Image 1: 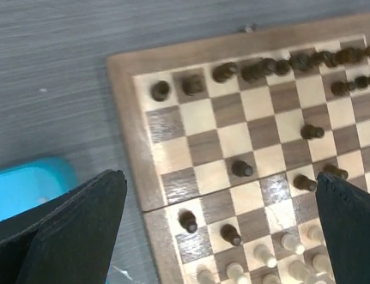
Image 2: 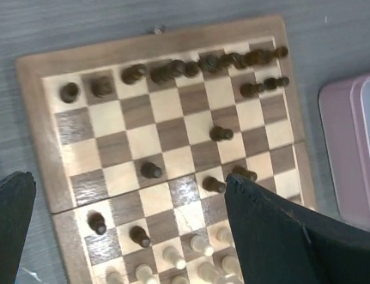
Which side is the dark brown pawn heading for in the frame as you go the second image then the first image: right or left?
Right
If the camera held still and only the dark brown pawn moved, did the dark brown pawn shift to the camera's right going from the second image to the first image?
Yes
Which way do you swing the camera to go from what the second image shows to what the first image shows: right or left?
Left
